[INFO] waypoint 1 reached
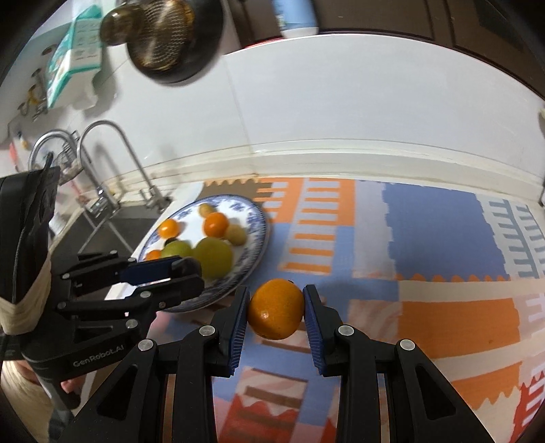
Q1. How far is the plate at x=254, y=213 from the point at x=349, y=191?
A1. The distance is about 15.1 cm.

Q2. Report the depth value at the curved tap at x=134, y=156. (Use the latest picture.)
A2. It's about 33.8 cm away.

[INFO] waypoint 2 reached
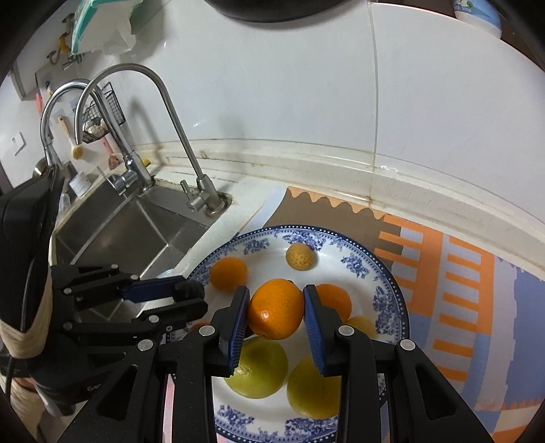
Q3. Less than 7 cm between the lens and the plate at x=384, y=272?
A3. No.

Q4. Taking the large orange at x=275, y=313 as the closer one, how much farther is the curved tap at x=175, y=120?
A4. Around 10.9 cm, I think.

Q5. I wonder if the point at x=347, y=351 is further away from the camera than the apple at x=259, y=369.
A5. No.

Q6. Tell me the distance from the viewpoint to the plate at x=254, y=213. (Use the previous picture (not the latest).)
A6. 30.1 cm, roughly.

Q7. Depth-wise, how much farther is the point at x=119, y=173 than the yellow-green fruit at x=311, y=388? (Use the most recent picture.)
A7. My estimate is 51.0 cm.

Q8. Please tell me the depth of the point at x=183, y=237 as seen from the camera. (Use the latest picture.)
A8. Somewhere near 42.0 cm.

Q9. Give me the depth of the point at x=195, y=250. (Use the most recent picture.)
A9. It's roughly 25.4 cm from the lens.

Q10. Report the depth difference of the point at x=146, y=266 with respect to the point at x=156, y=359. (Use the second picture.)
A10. Around 46.6 cm, I think.

